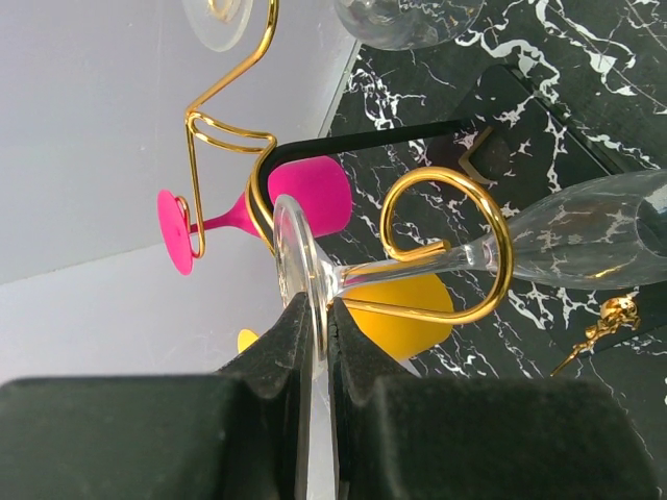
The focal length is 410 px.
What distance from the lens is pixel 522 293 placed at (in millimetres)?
413

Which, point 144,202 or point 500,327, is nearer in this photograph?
point 500,327

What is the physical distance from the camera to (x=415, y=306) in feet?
1.10

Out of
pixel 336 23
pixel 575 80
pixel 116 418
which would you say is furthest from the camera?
pixel 336 23

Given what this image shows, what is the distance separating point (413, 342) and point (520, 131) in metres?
0.21

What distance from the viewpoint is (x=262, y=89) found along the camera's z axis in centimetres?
52.2

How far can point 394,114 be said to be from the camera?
1.639 feet

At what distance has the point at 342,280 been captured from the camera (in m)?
0.15

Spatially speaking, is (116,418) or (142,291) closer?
(116,418)

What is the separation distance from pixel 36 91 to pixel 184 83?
14.4 centimetres

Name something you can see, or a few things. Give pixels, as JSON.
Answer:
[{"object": "clear wine glass", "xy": [594, 245]}, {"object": "pink glass", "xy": [307, 198]}, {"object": "yellow glass", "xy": [401, 322]}, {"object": "wine glass rack", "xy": [500, 240]}]

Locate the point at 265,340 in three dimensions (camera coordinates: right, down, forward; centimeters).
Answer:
(-1.5, 2.1, 9.9)

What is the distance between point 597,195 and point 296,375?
16.0cm

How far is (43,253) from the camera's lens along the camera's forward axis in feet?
1.70

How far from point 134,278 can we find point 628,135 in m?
0.59

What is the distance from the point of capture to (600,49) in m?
0.32

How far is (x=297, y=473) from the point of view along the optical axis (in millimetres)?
68

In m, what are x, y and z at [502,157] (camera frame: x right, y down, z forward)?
(0.171, -0.091, 0.392)
